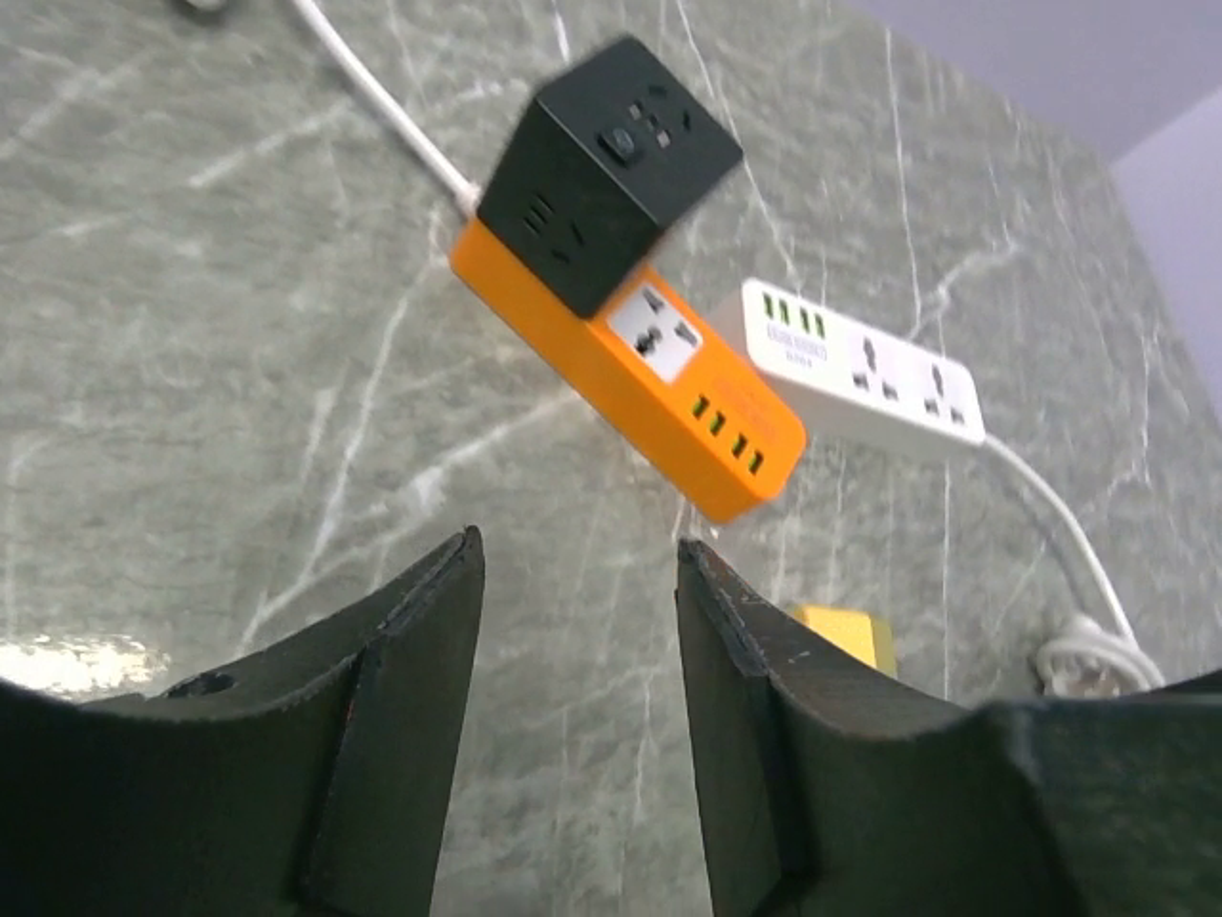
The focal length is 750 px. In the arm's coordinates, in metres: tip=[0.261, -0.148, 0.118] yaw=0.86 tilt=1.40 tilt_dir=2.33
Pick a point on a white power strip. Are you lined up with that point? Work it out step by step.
White power strip: pixel (860, 383)
Where the gripper would land if lowered vertically: (412, 658)
Offset right in the picture ≈ 0.180 m
Offset up in the picture ≈ 0.145 m
Picture right, in the arm's axes = (cos(yaw), sin(yaw)) = (cos(0.86), sin(0.86)) = (0.652, 0.758)
Picture up, in the arm's axes = (-sin(yaw), cos(yaw)) = (-0.758, 0.652)
Move = offset right × picture right + offset up × picture up = 0.180 × (0.652, 0.758) + 0.145 × (-0.758, 0.652) = (0.007, 0.231) m
New position = tip + move = (0.261, -0.148) + (0.007, 0.231) = (0.268, 0.083) m
Length of the move = √(0.007² + 0.231²) = 0.231 m
Lined up (within 0.02 m)? 0.231 ≥ 0.02, so no
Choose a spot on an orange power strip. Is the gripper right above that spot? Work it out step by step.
Orange power strip: pixel (655, 371)
Where the gripper would land if lowered vertically: (412, 658)
Offset right in the picture ≈ 0.067 m
Offset up in the picture ≈ 0.111 m
Picture right, in the arm's axes = (cos(yaw), sin(yaw)) = (cos(0.86), sin(0.86)) = (0.652, 0.758)
Picture up, in the arm's axes = (-sin(yaw), cos(yaw)) = (-0.758, 0.652)
Move = offset right × picture right + offset up × picture up = 0.067 × (0.652, 0.758) + 0.111 × (-0.758, 0.652) = (-0.040, 0.123) m
New position = tip + move = (0.261, -0.148) + (-0.040, 0.123) = (0.221, -0.025) m
Length of the move = √((-0.040)² + 0.123²) = 0.129 m
Lined up (within 0.02 m)? 0.129 ≥ 0.02, so no
